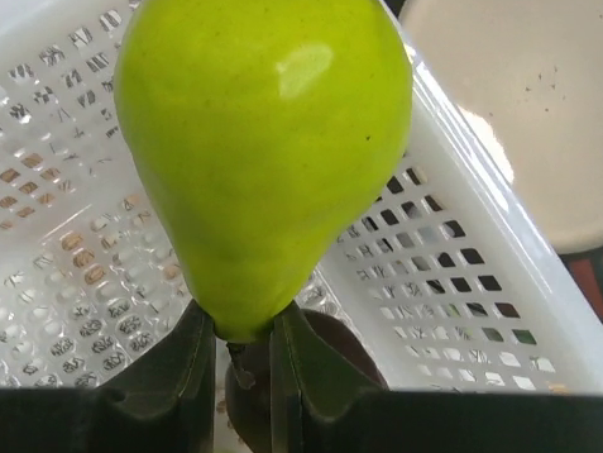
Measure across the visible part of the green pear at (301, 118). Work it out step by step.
True span ≈ 5.9 cm
Endpoints: (146, 187), (411, 71)
Span in pixels = sqrt((411 - 146)^2 + (187 - 71)^2) = 289 px
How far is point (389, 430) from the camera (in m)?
0.03
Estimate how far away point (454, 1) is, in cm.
23.1
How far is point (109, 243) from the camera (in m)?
0.23
